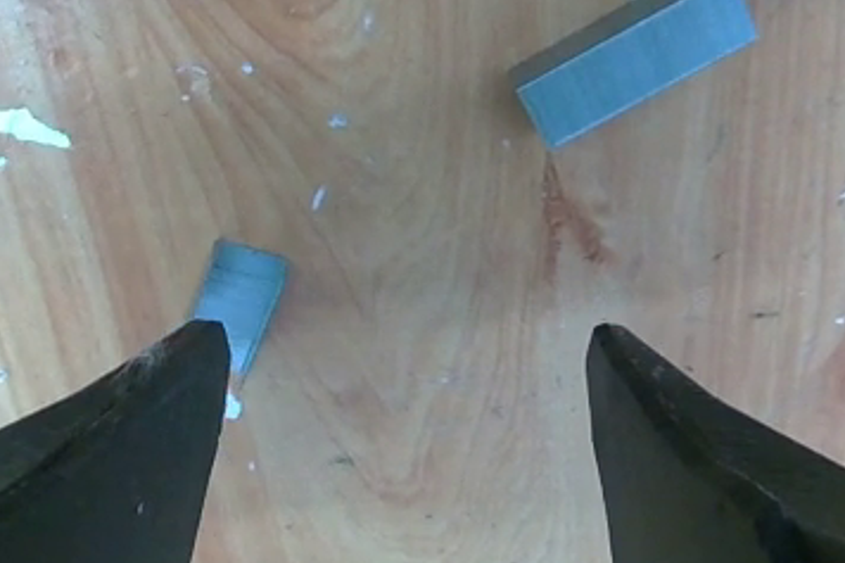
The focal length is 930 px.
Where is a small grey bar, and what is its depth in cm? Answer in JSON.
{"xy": [691, 20], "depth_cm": 13.8}
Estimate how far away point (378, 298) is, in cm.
16.5
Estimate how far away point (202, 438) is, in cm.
13.5
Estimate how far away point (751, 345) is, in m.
0.184
